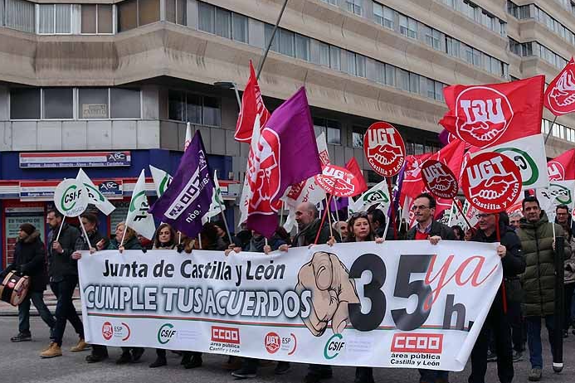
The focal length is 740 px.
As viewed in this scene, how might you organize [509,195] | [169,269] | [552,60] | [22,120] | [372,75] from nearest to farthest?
[509,195] → [169,269] → [22,120] → [372,75] → [552,60]

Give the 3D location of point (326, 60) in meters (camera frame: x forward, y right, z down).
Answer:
(33.00, 1.74, -5.85)

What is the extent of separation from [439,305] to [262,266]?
2101 mm

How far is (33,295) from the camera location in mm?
11062

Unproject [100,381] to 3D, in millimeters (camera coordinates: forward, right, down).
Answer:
(7791, -1953, 1996)

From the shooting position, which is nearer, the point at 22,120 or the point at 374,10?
the point at 22,120

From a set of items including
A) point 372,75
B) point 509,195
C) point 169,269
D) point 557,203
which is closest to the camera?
point 509,195

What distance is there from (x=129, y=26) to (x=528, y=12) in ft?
118

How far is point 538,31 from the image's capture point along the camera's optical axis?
5375cm

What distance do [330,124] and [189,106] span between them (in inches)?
349

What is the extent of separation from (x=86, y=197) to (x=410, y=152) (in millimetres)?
31021

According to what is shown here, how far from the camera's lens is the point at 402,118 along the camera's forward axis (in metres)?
37.4

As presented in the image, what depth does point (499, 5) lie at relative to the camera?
4875 centimetres

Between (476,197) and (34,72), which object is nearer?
(476,197)

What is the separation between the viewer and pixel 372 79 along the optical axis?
117ft

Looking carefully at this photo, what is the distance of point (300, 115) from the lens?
774cm

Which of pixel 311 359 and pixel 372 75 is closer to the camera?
pixel 311 359

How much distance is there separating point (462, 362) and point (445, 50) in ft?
124

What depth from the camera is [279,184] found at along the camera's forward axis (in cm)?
766

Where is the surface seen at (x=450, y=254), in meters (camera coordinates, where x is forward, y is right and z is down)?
(6.77, 1.50, 0.58)

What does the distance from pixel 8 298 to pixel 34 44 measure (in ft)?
59.1

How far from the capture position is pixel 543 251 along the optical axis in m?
7.56

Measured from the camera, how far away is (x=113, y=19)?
27.2 m
